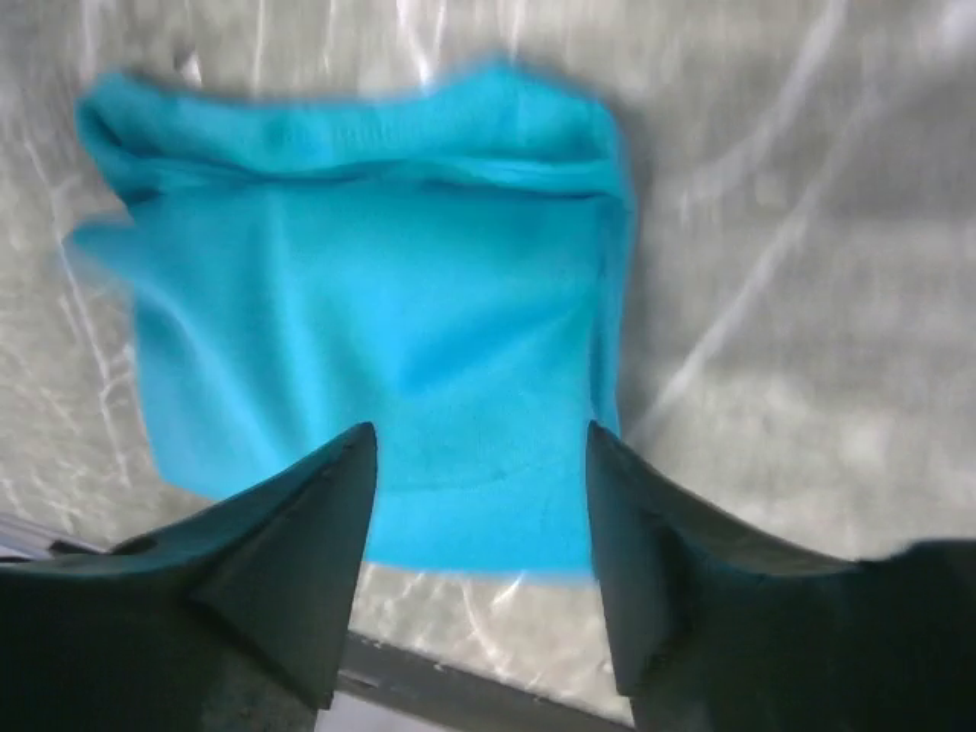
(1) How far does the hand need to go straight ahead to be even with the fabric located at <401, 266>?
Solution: I'd say 3.0 in.
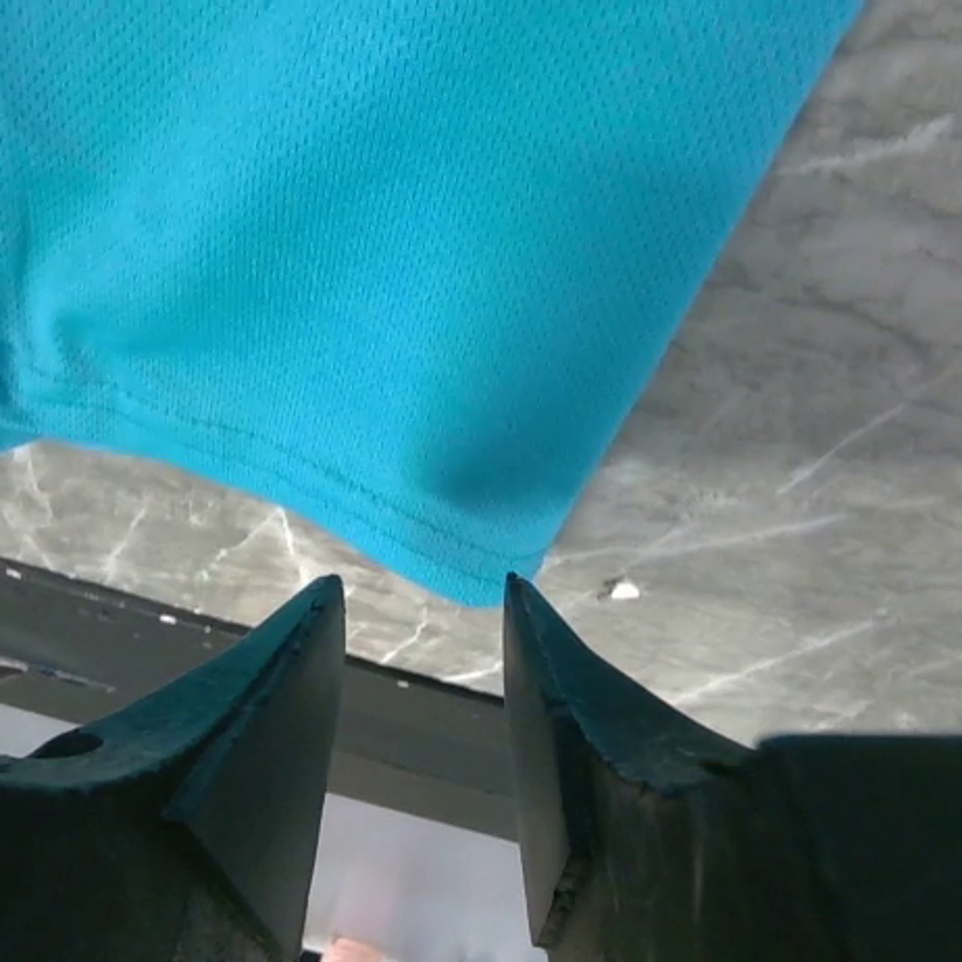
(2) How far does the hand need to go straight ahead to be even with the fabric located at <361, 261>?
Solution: I'd say 1.4 in.
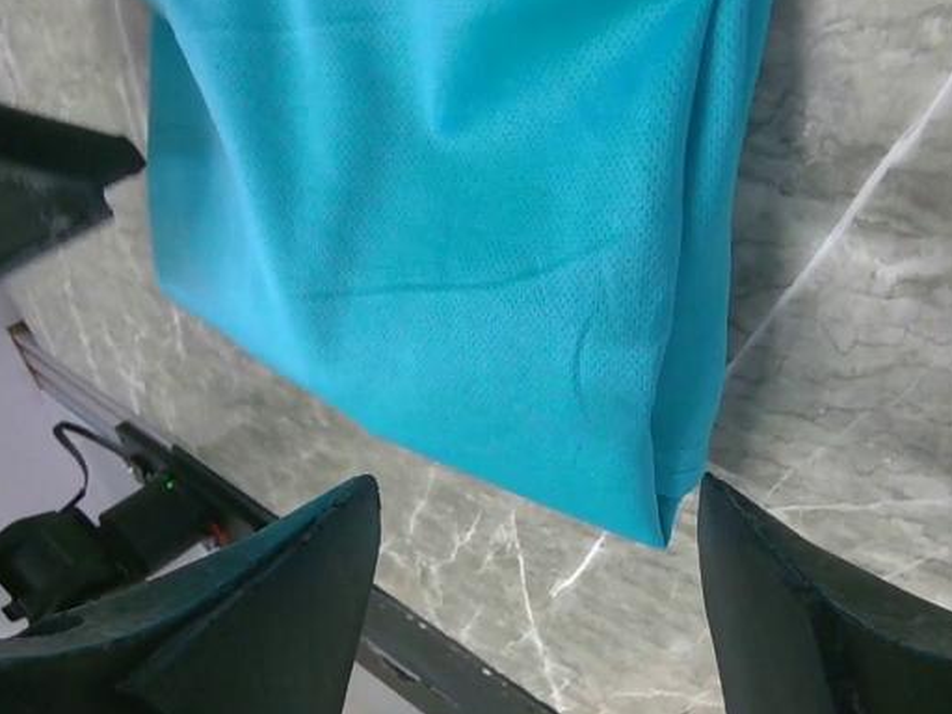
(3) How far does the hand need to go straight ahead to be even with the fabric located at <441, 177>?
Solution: I'd say 3.2 in.
